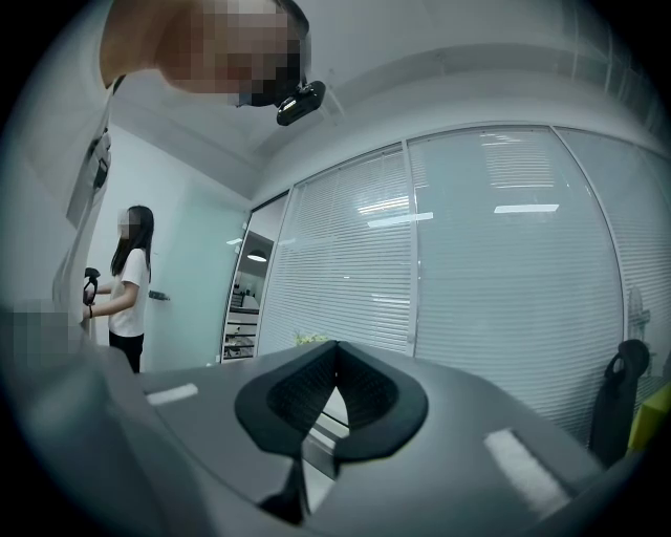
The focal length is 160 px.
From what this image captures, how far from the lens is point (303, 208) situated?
4.289ft

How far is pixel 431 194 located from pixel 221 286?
88.03 inches

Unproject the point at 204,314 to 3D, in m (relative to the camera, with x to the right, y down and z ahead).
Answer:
(-1.538, 0.575, 1.496)

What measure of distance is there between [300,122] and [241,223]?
65.53 inches

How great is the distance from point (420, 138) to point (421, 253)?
0.83m

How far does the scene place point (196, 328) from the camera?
1394 mm

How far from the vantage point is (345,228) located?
0.98m

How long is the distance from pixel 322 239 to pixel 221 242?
149.4cm

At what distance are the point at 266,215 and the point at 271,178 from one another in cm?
52.1

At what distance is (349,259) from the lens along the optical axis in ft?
2.95

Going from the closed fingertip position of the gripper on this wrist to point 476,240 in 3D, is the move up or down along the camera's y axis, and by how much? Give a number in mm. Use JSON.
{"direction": "up", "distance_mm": 157}

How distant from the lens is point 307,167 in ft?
4.80

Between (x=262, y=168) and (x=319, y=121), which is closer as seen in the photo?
(x=319, y=121)

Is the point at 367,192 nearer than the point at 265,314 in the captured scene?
Yes

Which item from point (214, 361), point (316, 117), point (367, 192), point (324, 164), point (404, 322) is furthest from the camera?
point (316, 117)

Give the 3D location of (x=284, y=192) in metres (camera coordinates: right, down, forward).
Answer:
(-0.564, -0.793, 1.593)

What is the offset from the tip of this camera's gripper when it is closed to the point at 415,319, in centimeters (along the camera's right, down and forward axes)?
(33.7, 17.3, 49.2)

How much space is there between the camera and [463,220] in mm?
592

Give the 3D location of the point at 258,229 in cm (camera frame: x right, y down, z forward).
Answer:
(-129.7, -59.9, 244.6)

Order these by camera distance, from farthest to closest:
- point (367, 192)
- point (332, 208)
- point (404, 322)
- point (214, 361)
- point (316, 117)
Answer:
point (316, 117), point (214, 361), point (332, 208), point (367, 192), point (404, 322)

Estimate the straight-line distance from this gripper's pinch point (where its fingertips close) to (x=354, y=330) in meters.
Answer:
0.71

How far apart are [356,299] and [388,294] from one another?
0.17m

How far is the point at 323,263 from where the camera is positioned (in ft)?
3.27

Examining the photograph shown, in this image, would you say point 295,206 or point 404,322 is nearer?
point 404,322

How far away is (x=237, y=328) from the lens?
207.6cm

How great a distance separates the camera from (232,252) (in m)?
1.83

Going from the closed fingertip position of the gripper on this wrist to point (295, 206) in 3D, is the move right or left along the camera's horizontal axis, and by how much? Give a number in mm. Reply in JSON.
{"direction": "left", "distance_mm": 377}
